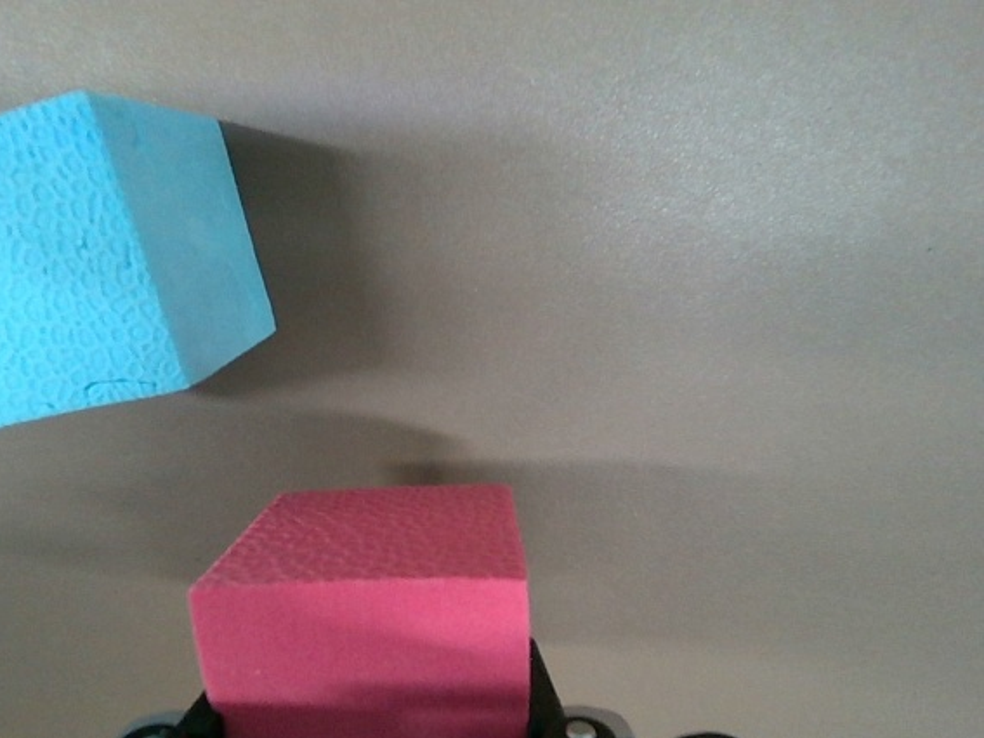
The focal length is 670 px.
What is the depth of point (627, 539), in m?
0.210
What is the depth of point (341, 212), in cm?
18.4
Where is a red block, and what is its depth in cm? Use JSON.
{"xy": [368, 627], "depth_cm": 10.8}
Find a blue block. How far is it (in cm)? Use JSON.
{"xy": [66, 261], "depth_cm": 13.0}
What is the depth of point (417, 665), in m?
0.109
